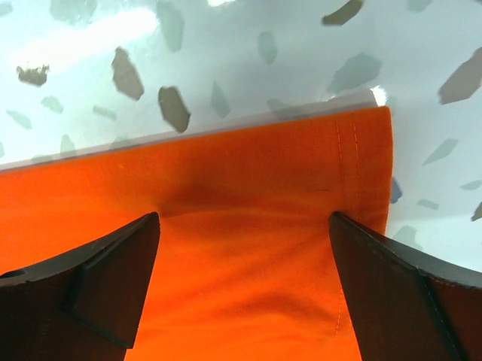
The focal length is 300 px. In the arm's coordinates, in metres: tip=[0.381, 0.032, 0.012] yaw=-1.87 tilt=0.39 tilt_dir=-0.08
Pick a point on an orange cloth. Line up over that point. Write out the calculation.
Orange cloth: at (245, 287)
Spot straight below the gripper: (244, 219)
Error right in the picture ≈ 0.001 m
Error up in the picture ≈ -0.047 m
Picture right, in the arm's axes = (cos(yaw), sin(yaw)) = (cos(-1.87), sin(-1.87)) = (-0.295, -0.956)
Picture up, in the arm's axes = (-sin(yaw), cos(yaw)) = (0.956, -0.295)
Move = error right · picture right + error up · picture up = 0.001 · (-0.295, -0.956) + (-0.047) · (0.956, -0.295) = (-0.045, 0.013) m
New position = tip + move = (0.381, 0.032) + (-0.045, 0.013) = (0.336, 0.045) m
Length of the move = √((-0.045)² + 0.013²) = 0.047 m
Already lined up (within 0.02 m)? 0.047 ≥ 0.02, so no
